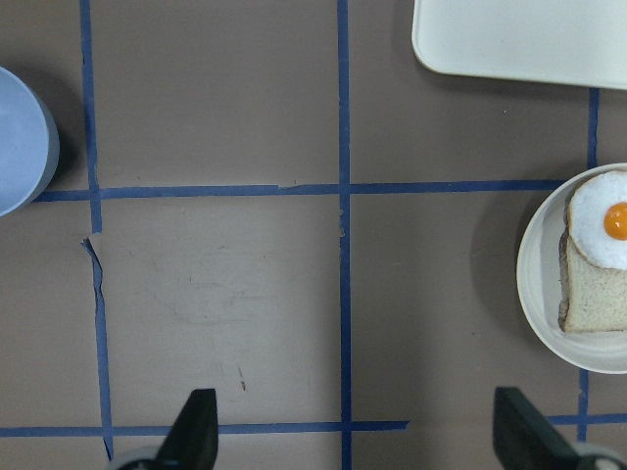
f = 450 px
Input: Were the bread at (593, 305) exchanged with an item placed at the very middle of the picture, in which direction, right or left, would the item be carried?
Output: right
Input: If this image were displayed mirrored, would the bread at (593, 305) show up on the right or left half?
Output: left
